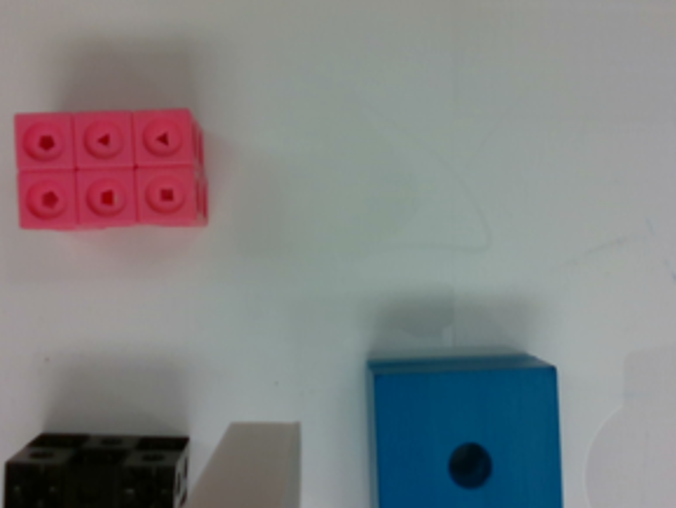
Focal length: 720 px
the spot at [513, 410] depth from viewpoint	10.5 in
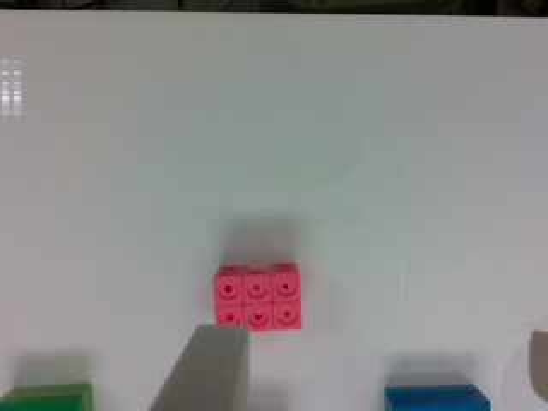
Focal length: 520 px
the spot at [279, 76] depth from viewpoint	15.3 in
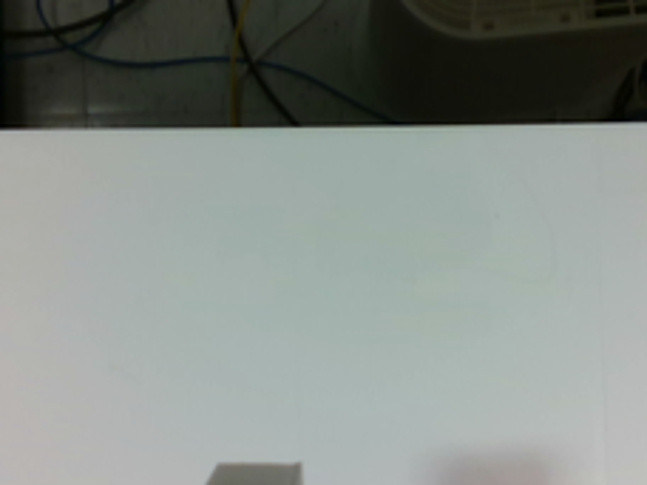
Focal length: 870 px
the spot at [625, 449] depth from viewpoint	15.4 in
